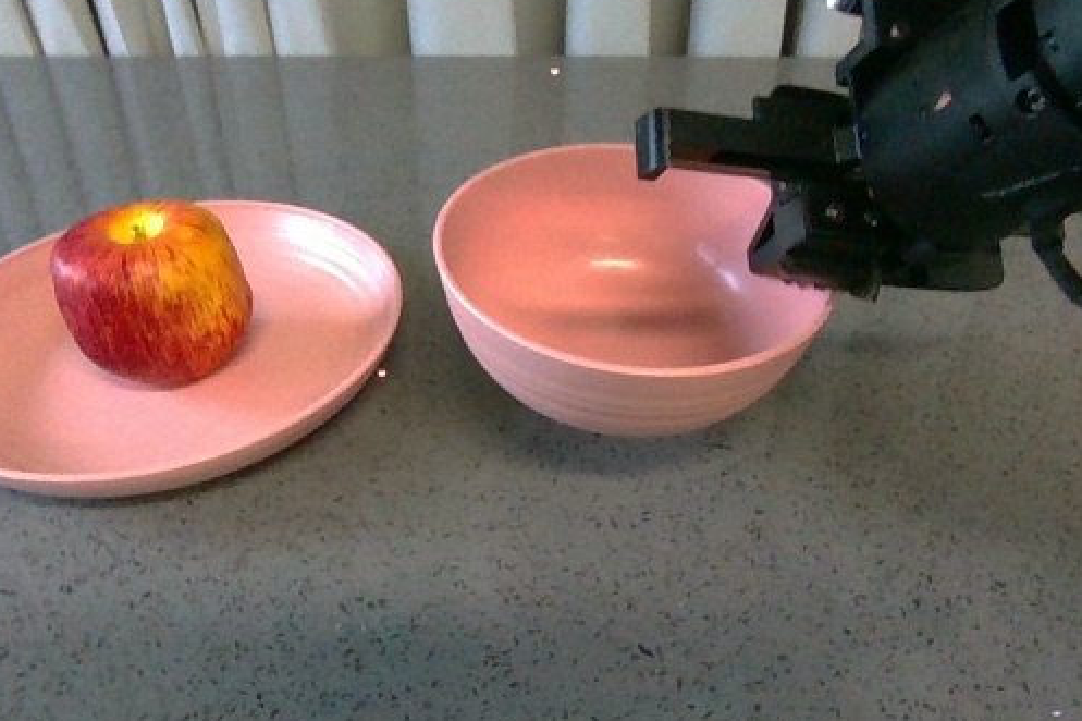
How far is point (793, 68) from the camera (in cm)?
69.1
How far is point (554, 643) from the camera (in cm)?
25.5
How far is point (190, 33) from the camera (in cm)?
69.7
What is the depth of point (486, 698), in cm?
24.1
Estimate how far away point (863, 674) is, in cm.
24.7
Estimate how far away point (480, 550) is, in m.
0.285
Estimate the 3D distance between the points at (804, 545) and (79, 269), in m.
0.272
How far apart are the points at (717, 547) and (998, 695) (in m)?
0.087
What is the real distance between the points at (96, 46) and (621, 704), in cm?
67.8
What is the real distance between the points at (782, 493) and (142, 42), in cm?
63.2
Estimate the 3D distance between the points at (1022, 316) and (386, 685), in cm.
33.2
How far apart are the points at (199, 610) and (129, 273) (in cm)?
12.0
